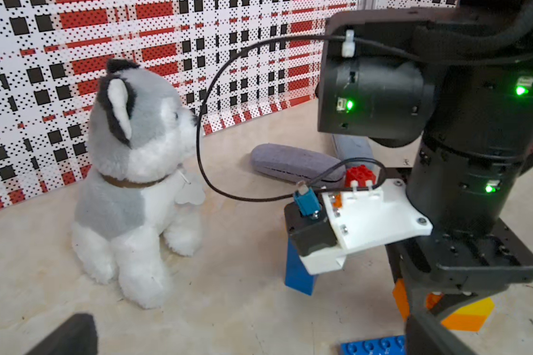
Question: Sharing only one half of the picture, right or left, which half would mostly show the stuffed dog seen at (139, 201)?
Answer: left

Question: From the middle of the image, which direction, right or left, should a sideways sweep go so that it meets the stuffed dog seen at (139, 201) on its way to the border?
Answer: left

